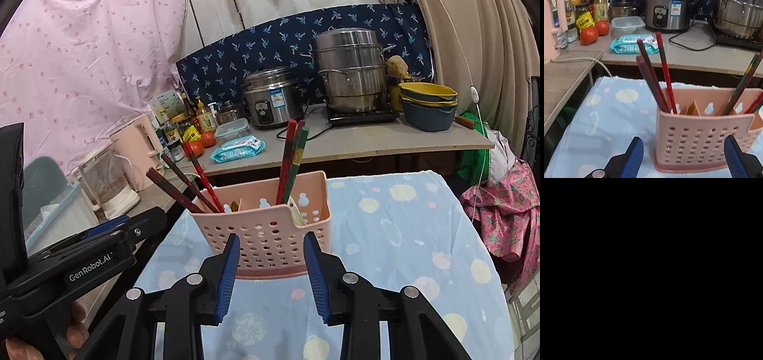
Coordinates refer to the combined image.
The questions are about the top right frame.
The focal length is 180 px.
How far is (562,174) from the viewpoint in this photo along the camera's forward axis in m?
0.28

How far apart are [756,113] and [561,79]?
19.57 inches

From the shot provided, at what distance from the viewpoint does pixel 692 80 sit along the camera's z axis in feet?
2.13

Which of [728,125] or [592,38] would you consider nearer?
[728,125]

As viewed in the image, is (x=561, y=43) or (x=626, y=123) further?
(x=561, y=43)

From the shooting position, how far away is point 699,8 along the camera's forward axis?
1.03m

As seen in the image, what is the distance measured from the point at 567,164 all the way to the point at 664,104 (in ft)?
0.79

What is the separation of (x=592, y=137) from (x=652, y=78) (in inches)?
9.56

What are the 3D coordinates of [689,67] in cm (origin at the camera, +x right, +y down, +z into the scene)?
(12.0, -7.3, 59.2)

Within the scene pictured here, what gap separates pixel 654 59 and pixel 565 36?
43.4 centimetres

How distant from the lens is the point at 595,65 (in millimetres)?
609

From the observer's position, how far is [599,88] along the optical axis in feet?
1.64

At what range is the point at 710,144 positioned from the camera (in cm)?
25.2

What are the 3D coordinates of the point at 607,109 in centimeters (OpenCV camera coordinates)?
(-11.3, 5.0, 42.5)

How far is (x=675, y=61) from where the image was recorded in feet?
2.00

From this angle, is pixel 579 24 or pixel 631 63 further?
pixel 579 24

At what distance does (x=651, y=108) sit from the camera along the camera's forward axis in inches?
17.13
